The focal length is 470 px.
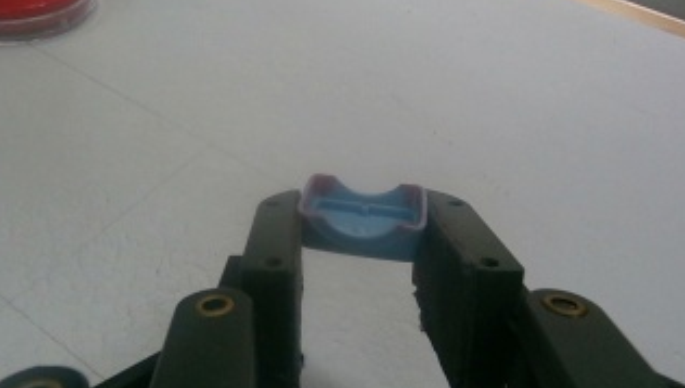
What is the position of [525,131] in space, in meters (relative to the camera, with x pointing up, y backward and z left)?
(0.031, -0.241, -0.091)

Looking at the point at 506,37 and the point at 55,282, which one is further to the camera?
the point at 506,37

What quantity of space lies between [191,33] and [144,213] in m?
0.12

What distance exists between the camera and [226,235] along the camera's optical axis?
0.538 ft

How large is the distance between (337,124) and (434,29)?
0.12 m

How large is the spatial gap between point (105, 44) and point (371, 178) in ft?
0.49

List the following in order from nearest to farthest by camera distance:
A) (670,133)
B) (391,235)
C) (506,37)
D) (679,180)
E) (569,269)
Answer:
1. (391,235)
2. (569,269)
3. (679,180)
4. (670,133)
5. (506,37)

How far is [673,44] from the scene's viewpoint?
1.143ft

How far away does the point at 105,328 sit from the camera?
0.13 metres

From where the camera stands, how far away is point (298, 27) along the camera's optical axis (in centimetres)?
27.2

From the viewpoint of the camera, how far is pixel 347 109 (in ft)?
0.74

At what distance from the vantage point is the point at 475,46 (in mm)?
293

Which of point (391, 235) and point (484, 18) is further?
point (484, 18)

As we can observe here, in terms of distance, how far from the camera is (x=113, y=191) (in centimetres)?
16.8

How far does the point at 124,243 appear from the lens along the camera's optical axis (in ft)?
0.51

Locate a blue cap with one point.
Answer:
(363,222)

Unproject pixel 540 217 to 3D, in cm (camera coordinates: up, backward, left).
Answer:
(-1.0, -19.9, -8.2)

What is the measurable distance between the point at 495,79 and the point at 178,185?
0.612 ft
